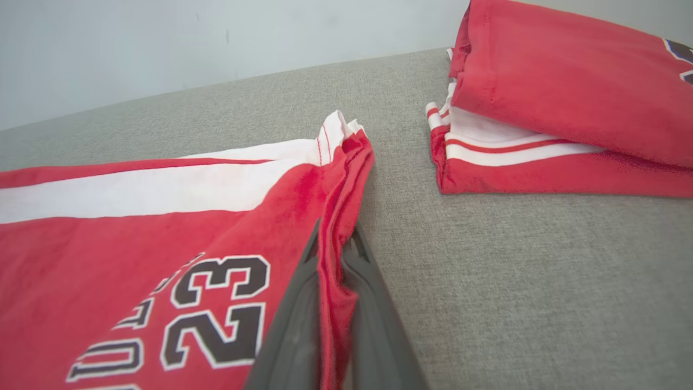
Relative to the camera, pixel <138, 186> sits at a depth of 16 centimeters.
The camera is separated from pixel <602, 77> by 14 centimeters.
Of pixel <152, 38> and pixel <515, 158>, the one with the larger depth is pixel <152, 38>.
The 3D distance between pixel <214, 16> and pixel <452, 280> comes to 48 centimeters.
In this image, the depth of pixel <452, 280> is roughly 12 centimeters.
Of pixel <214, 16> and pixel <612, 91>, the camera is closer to pixel <612, 91>.
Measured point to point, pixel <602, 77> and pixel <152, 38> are 56 centimeters apart.
